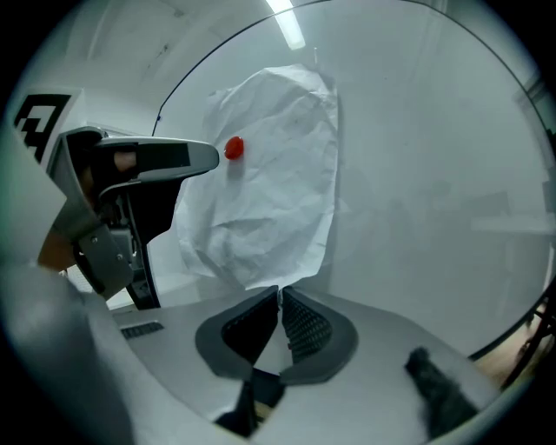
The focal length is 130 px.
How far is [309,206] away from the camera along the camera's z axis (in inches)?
4.12

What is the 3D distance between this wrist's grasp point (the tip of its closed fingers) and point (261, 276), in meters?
0.033

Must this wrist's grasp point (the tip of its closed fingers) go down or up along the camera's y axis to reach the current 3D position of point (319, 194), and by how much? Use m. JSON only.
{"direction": "up", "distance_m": 0.076}

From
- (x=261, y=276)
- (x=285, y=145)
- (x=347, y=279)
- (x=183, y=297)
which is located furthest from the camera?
(x=183, y=297)

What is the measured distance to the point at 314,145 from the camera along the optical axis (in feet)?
0.342

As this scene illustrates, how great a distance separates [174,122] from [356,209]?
45.8 centimetres

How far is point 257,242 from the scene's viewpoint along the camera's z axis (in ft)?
0.420

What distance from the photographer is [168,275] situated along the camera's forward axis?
0.232 m

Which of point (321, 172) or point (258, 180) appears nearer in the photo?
point (321, 172)

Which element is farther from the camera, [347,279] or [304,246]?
[304,246]

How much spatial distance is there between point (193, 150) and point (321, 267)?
14.6 cm

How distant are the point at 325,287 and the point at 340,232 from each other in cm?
4.9

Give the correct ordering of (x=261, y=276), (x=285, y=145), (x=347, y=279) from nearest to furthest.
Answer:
(x=347, y=279)
(x=285, y=145)
(x=261, y=276)

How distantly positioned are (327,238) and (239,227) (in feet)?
0.292

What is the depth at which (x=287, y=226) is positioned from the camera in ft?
0.370

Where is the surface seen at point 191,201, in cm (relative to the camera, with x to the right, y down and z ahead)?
(-13.3, -3.2, 17.5)

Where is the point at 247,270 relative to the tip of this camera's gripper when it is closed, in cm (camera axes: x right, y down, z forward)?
(-3.0, 0.2, 3.5)

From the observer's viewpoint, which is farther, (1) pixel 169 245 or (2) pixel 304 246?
(1) pixel 169 245

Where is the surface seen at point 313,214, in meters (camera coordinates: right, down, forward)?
(0.027, -0.007, 0.104)

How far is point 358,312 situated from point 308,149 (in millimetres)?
164

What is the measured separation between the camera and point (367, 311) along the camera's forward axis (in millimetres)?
98

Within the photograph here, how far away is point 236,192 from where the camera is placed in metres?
0.139

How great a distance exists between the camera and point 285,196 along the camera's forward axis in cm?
11.4

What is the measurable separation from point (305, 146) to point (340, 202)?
0.195 ft

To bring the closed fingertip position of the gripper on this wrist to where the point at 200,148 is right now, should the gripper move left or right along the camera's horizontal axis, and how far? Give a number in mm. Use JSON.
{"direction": "left", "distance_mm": 62}

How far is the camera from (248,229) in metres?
0.132

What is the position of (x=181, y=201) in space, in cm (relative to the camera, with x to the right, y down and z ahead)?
(-16.8, -3.6, 19.2)
